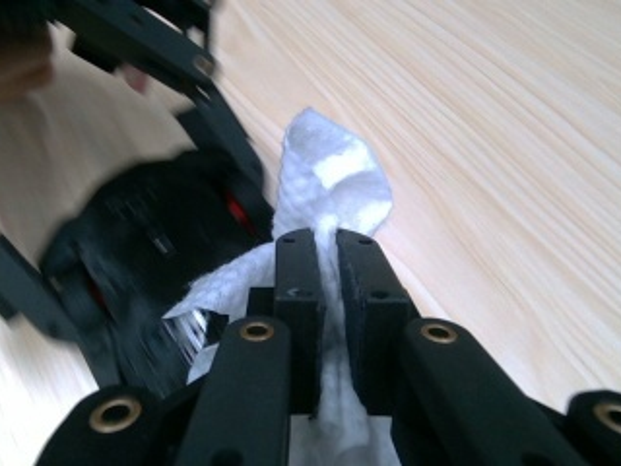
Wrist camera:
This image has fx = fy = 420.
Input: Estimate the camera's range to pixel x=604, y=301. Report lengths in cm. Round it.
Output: It's about 18 centimeters away.
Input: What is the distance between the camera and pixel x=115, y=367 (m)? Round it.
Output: 0.11 meters or so.
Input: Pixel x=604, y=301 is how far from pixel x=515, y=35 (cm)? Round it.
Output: About 18 centimeters apart.
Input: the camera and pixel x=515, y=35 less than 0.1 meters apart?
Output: no
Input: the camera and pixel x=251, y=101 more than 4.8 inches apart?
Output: yes
